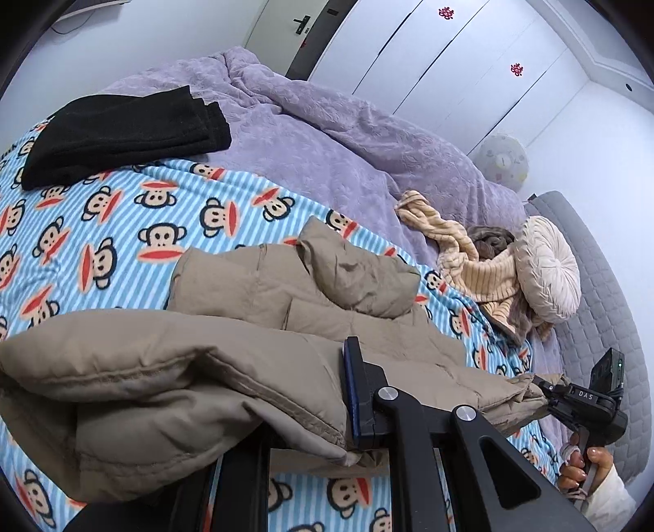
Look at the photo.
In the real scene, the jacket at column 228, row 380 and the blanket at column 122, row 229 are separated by 14.2 in, point to point.
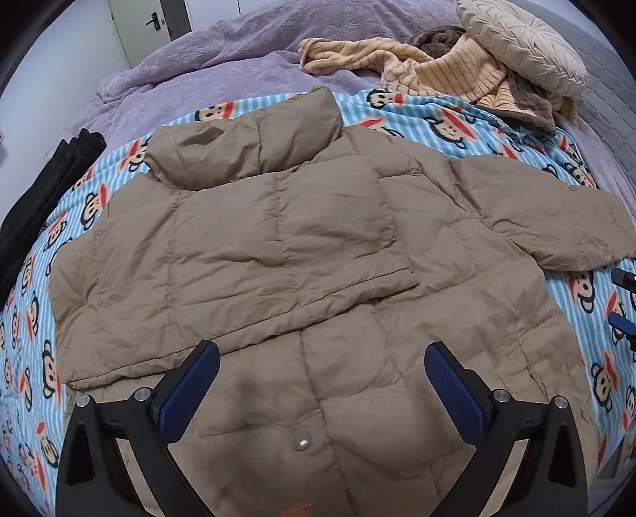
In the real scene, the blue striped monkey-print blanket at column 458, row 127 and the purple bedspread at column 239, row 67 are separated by 19.7 in, point to point.
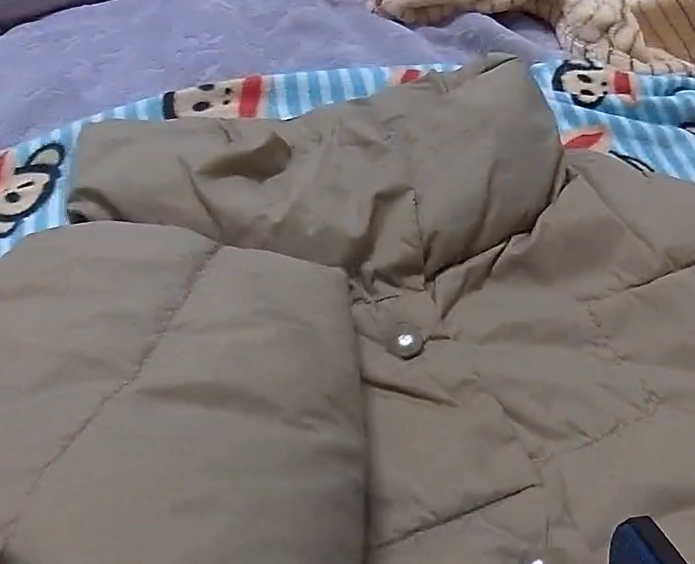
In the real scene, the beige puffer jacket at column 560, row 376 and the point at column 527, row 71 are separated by 6.5 in, point to point.
